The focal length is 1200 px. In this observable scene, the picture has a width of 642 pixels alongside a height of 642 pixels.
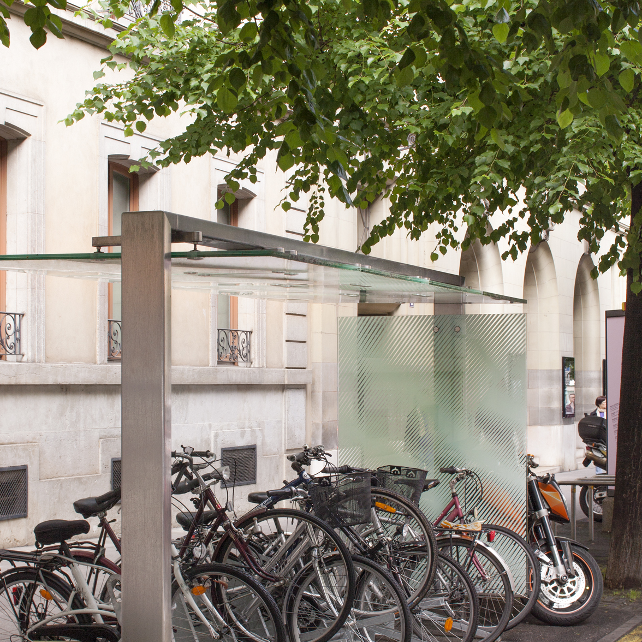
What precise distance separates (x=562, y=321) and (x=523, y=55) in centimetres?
2127

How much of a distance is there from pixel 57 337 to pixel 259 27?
27.5 ft

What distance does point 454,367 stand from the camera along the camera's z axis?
912cm

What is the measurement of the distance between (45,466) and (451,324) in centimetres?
606

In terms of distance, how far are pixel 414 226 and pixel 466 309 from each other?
5.17 feet

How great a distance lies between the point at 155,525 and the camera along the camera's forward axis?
5.76 metres

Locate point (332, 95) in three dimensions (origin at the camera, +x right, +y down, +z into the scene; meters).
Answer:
(0.10, -1.89, 9.96)

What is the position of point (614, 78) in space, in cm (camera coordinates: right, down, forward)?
(210, -173, 841)

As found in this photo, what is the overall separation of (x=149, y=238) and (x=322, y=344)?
2.88 metres

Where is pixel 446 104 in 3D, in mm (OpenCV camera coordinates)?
(1016, -1755, 9618)

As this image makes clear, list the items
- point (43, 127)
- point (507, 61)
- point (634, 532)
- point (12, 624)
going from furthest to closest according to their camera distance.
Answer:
1. point (43, 127)
2. point (634, 532)
3. point (507, 61)
4. point (12, 624)

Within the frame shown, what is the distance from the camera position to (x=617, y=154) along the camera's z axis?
29.1ft

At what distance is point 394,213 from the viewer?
11.0 m

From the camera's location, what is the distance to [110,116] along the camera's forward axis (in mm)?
10796

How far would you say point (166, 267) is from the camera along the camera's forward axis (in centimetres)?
577

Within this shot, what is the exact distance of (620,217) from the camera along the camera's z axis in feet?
35.5

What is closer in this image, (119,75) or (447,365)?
(447,365)

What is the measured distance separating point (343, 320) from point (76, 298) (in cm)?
653

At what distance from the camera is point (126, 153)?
1539cm

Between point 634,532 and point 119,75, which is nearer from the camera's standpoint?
point 634,532

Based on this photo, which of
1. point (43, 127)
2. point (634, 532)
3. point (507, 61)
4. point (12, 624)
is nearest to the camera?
point (12, 624)

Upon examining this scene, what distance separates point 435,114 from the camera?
953cm
